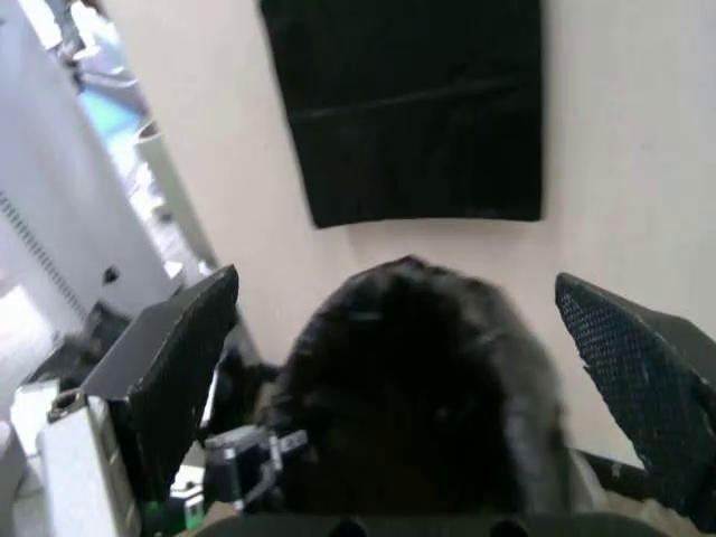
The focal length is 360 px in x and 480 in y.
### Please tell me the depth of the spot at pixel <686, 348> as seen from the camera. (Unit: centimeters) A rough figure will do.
8 centimeters or so.

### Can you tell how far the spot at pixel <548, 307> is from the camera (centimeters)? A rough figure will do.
About 47 centimeters.

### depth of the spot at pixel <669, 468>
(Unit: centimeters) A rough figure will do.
8 centimeters, roughly.

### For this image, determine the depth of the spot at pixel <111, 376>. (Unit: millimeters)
I'd estimate 74 millimeters.

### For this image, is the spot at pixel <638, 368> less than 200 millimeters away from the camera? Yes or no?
Yes

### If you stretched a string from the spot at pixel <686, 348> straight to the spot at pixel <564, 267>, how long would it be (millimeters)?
approx 405 millimeters

